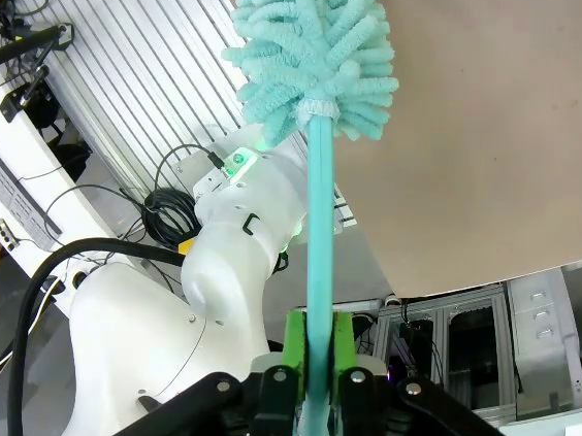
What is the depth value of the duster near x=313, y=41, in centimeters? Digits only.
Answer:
12.9
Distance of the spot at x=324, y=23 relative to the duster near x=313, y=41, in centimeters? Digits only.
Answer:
1.0
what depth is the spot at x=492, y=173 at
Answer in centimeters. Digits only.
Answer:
35.7
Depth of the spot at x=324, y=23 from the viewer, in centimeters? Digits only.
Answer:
13.0
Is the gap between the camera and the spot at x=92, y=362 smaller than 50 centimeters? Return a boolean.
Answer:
true
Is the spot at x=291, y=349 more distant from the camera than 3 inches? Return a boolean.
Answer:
true
